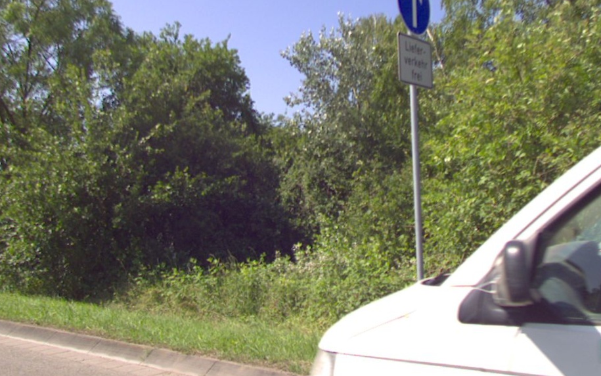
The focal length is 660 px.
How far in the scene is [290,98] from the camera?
68.1 feet

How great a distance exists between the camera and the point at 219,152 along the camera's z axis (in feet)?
68.7

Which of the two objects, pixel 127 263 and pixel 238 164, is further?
pixel 238 164

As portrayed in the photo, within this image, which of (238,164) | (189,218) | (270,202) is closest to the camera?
(189,218)

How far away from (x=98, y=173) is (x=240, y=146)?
7.78 m

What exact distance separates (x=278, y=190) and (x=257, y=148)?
6.24 feet

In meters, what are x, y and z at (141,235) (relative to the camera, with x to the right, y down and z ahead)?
(-3.73, 1.07, 15.04)

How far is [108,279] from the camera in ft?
47.1

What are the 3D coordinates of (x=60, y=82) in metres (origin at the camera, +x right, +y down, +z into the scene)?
(-5.80, -2.45, 15.57)

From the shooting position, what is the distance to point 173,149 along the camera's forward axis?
17720 millimetres

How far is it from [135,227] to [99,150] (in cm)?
190

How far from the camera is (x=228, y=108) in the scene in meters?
24.2

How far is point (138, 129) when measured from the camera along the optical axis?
55.4ft

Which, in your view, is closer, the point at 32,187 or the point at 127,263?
the point at 32,187

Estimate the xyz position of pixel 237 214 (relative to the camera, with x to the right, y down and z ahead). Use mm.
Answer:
(-2026, 816, 20360)

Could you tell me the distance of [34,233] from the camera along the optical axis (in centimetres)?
1363

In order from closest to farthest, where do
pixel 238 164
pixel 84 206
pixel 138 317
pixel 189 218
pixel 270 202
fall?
pixel 138 317, pixel 84 206, pixel 189 218, pixel 270 202, pixel 238 164

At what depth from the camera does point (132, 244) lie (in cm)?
1471

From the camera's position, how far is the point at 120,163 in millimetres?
14621

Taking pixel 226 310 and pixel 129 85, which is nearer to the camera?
pixel 226 310

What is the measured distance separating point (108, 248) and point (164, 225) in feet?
14.7

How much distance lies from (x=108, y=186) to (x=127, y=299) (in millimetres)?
2832

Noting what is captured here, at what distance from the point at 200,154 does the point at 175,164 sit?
2356 millimetres
